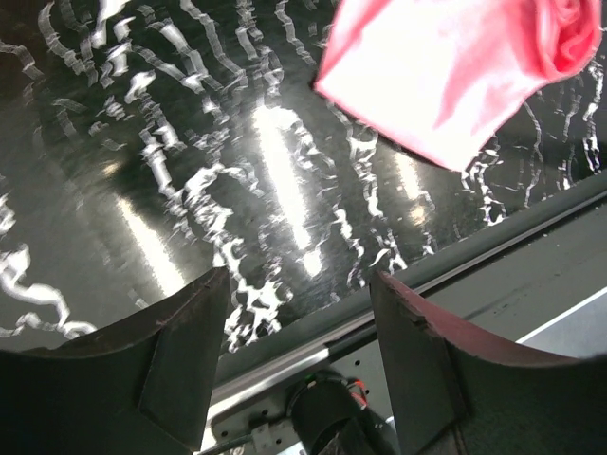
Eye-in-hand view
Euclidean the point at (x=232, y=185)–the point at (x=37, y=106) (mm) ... 136
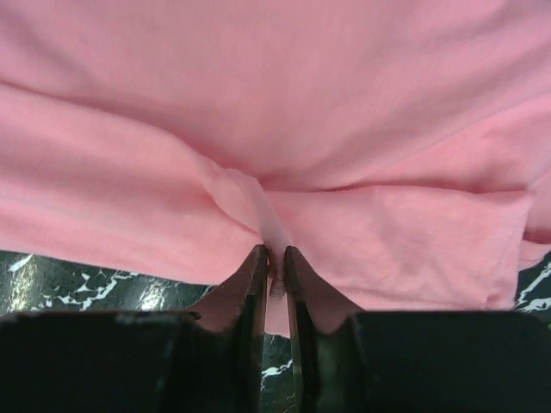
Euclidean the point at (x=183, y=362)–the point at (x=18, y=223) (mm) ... 164
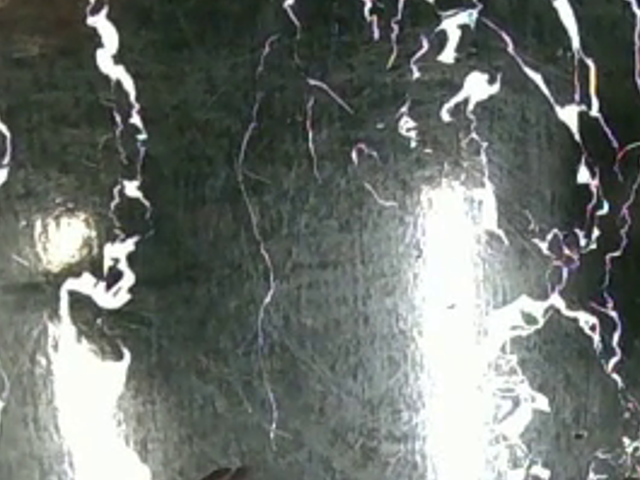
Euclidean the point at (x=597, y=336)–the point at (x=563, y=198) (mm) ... 51
